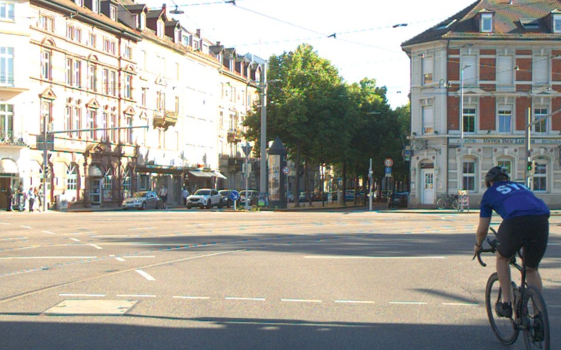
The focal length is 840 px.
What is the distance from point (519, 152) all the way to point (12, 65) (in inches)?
1403

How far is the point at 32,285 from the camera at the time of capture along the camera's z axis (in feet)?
38.2

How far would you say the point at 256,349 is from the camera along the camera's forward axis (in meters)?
7.56

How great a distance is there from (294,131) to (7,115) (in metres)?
22.2

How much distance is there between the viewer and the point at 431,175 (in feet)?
194

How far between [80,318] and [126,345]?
1.26 metres

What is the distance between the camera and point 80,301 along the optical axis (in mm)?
10138

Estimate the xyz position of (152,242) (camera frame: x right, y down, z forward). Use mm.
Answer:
(-3078, 1540, 20155)

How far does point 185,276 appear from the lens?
1299 centimetres

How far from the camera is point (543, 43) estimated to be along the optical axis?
58391mm

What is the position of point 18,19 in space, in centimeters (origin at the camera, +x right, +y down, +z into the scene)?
(-1821, -1030, 5823)

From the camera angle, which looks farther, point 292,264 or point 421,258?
point 421,258

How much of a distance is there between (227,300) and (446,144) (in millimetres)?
49139

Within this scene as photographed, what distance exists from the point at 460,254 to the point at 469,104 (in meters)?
42.0

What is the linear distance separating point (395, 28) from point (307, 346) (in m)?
16.2

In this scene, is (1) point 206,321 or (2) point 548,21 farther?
(2) point 548,21

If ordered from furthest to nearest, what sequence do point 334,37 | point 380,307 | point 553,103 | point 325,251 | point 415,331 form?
1. point 553,103
2. point 334,37
3. point 325,251
4. point 380,307
5. point 415,331

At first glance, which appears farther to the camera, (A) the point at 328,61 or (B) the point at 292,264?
(A) the point at 328,61

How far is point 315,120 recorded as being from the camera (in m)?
69.1

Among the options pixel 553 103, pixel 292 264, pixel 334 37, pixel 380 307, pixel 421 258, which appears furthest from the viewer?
pixel 553 103

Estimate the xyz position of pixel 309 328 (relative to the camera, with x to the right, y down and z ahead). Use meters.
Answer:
(0.30, 1.52, 8.70)

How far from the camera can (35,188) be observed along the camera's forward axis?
55.6 meters

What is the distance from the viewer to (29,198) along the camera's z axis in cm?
5522
